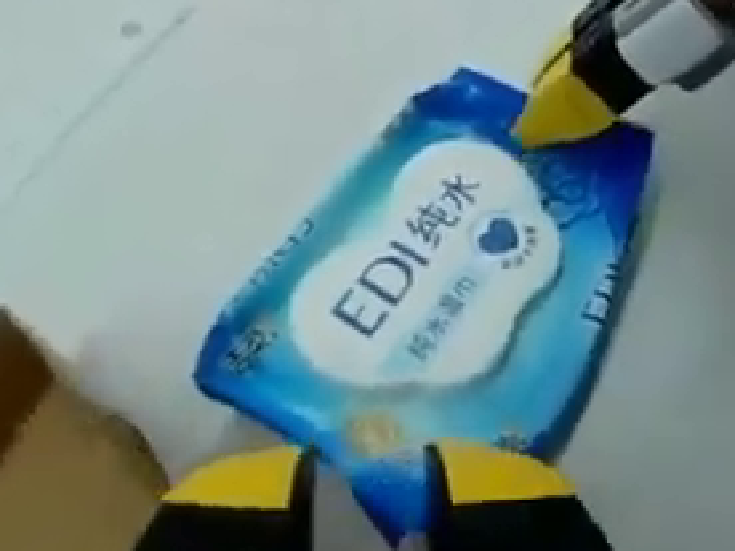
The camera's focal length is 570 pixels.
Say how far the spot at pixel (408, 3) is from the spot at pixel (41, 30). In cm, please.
About 32.4 centimetres
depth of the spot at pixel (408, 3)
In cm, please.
About 31.8 centimetres
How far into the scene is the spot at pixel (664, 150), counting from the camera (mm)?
About 242 millimetres
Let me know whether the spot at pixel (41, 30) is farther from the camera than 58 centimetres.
No
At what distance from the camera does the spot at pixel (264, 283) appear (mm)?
About 201 millimetres
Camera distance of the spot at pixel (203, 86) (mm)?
About 315 millimetres
